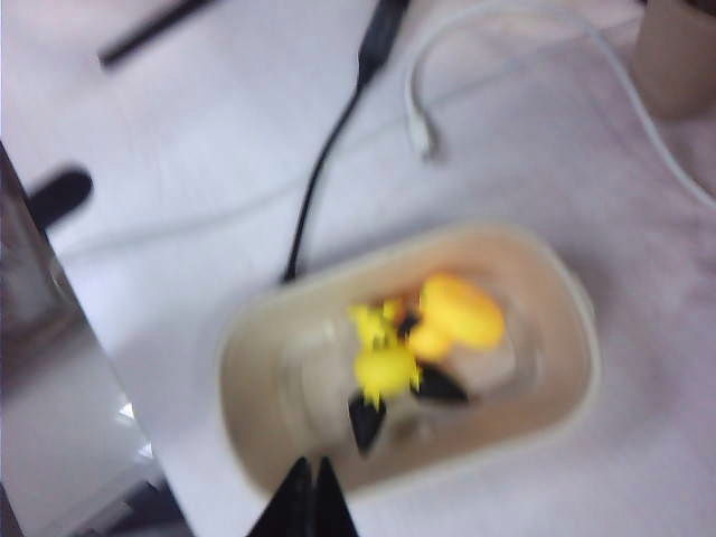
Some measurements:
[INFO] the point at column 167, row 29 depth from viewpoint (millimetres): 400
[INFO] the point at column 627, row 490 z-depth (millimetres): 261
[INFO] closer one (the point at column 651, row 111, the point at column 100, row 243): point at column 651, row 111
